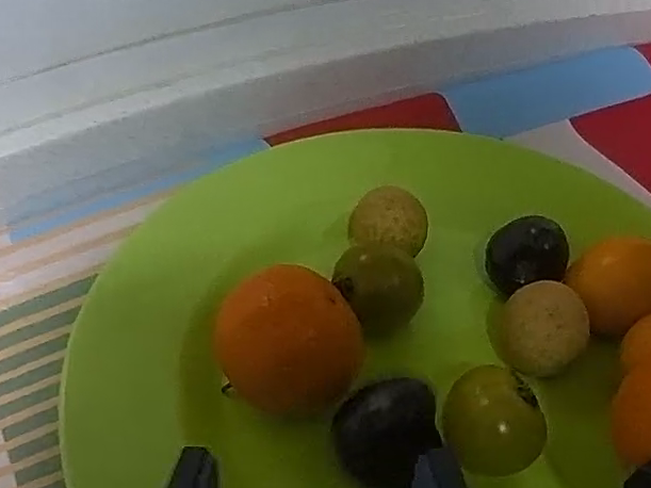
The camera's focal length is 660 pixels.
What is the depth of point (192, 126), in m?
0.237
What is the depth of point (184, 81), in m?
0.232
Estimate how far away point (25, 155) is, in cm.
20.9
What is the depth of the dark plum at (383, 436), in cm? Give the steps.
Real size ≈ 3.0 cm
Endpoints: (355, 480), (421, 379)
Apparent size = √((421 − 355)² + (480 − 379)²) = 121 px
Distance = focal length × real size ÷ apparent size = 660 × 3.0 ÷ 121 = 16.4 cm
